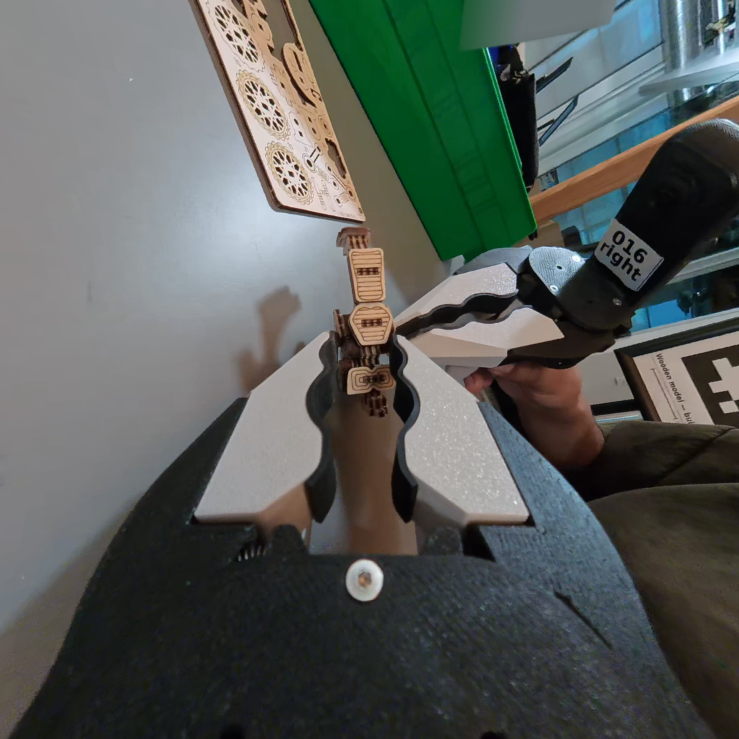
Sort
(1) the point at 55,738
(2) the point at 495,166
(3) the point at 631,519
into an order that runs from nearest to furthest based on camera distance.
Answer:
(1) the point at 55,738 → (3) the point at 631,519 → (2) the point at 495,166

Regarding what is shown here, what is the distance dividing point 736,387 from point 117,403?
85.1cm

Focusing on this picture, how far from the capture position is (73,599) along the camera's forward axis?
0.073m

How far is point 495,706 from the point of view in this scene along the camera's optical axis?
0.127ft

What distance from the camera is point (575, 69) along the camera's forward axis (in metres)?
4.450

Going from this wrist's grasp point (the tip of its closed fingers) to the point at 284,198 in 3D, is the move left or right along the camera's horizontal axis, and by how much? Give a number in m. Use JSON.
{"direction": "left", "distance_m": 0.045}

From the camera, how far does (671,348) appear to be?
60.3cm

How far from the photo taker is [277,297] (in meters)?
0.147

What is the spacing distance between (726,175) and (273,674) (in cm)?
22.3

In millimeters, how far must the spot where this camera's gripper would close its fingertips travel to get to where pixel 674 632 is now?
253

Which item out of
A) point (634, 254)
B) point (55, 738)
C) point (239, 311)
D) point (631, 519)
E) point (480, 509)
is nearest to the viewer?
point (55, 738)

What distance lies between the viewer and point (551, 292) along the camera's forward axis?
192 millimetres

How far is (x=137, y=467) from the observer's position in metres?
0.089

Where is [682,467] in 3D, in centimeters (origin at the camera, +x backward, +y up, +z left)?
(-29.5, -9.3, -29.8)

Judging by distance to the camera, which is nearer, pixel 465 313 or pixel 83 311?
pixel 83 311

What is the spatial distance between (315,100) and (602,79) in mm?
6622

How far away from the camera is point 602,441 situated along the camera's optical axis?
1.147ft

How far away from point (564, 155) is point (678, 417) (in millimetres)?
5874

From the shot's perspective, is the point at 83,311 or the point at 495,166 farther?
the point at 495,166

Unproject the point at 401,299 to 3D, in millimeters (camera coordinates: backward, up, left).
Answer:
(-258, 58, -27)

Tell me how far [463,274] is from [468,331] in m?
0.045

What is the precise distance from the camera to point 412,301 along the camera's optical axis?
275 mm

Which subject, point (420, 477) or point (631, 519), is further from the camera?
point (631, 519)

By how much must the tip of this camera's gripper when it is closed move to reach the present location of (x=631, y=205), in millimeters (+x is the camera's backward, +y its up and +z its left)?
(-20, 77, -146)

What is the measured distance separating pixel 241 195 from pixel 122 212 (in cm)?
5.6

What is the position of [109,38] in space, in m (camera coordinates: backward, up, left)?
(-0.111, 0.118, 0.093)

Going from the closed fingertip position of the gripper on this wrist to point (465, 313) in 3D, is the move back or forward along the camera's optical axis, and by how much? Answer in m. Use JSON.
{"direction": "forward", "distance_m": 0.048}
